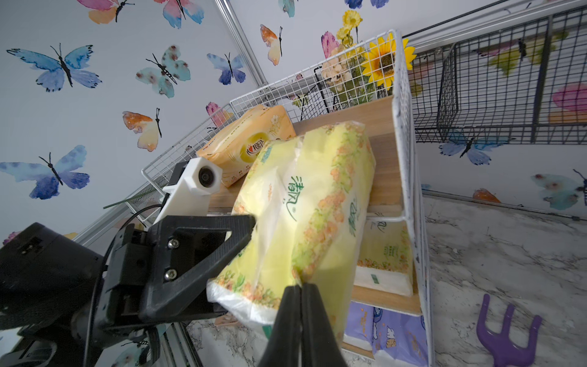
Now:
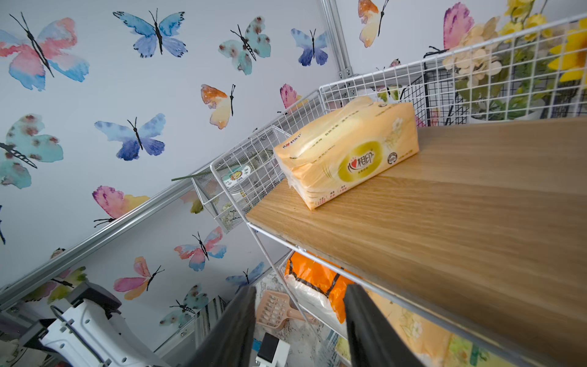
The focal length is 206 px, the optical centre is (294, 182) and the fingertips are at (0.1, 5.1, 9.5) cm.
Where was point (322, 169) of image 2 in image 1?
[227, 156]
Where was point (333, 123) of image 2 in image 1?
[236, 125]
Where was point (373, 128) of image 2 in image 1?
[258, 124]
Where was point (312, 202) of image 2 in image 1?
[226, 180]
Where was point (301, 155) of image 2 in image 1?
[215, 151]
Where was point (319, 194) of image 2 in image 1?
[230, 173]
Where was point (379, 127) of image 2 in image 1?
[262, 122]
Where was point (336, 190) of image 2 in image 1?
[242, 169]
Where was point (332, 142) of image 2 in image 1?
[233, 138]
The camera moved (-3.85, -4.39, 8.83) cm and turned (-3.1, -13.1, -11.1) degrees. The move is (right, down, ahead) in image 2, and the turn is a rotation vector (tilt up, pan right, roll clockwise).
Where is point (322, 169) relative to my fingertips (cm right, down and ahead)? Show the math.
Match in image 1: (227, 156)
Lens distortion: small
With the camera's turn undone = (227, 156) rotated by (3.1, 13.1, 11.1) degrees = (283, 138)
Parallax in x = 283 - 322 = -39 px
Pixels from centre = 283 - 294 = -11 px
Depth = (focal length · move right - pixels from centre · move ahead) / parallax = (206 · (-3.85) - (-11) · 8.83) / (-39) = (-793.1 - (-97.13)) / (-39) = -695.97 / (-39) = 17.8 cm
Right of the camera = (x - centre x) · depth / focal length = (322 - 294) · 17.8 / 206 = 2.4 cm
Down from the camera = (y - centre y) · depth / focal length = (169 - 182) · 17.8 / 206 = -1.1 cm
From the fingertips = (right, down, depth) - fingertips = (2.4, -1.1, 17.8) - (0.1, 5.1, 9.5) = (2.3, -6.2, 8.3) cm
Would closing now pinch that exact spot? no
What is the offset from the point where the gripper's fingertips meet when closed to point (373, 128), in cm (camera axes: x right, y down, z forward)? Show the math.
Match in image 1: (258, 124)
Lens distortion: small
With the camera's turn undone = (258, 124) rotated by (3.1, 13.1, 11.1) degrees = (318, 111)
Parallax in x = 318 - 373 = -55 px
Pixels from centre = 318 - 294 = 24 px
Depth = (focal length · move right - pixels from centre · move ahead) / parallax = (206 · (-3.85) - 24 · 8.83) / (-55) = (-793.1 - 211.92) / (-55) = -1005.02 / (-55) = 18.3 cm
Right of the camera ≈ 6.9 cm
Down from the camera ≈ -4.5 cm
From the fingertips = (right, down, depth) - fingertips = (6.9, -4.5, 18.3) - (0.1, 5.1, 9.5) = (6.8, -9.6, 8.8) cm
Would closing now pinch that exact spot? no
